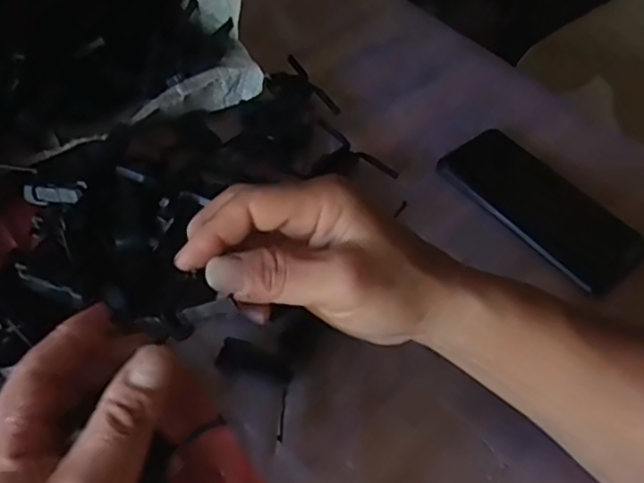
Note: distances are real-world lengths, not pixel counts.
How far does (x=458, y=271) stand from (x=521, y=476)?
154 mm

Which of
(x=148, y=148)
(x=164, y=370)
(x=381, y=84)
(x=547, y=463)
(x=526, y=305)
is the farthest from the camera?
(x=381, y=84)

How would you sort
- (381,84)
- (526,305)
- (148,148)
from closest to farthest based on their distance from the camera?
(526,305) < (148,148) < (381,84)

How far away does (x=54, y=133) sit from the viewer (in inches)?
18.21

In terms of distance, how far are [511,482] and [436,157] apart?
26.3 cm

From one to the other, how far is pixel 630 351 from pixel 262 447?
20.9cm

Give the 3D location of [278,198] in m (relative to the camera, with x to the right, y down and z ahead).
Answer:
(-0.020, -0.020, 0.275)

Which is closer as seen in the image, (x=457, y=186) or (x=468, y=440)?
(x=468, y=440)

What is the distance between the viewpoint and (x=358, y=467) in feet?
1.165

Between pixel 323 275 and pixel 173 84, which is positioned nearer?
pixel 323 275

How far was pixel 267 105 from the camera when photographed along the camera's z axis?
0.523 metres

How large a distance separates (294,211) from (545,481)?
0.228 m

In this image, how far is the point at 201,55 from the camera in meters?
0.485

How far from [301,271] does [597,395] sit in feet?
0.546

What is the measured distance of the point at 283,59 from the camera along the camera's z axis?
560 mm

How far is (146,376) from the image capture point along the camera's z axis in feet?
0.790

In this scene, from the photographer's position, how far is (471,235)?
482 mm

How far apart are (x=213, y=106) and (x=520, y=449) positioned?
0.354 metres

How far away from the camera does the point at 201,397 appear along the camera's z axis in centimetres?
37.1

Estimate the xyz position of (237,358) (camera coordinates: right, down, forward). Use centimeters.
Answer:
(-5.3, 7.3, 37.8)

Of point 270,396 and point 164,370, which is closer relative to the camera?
point 164,370

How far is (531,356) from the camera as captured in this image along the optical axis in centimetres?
29.9

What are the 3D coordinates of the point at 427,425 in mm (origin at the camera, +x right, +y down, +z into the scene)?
(65, 114, 376)
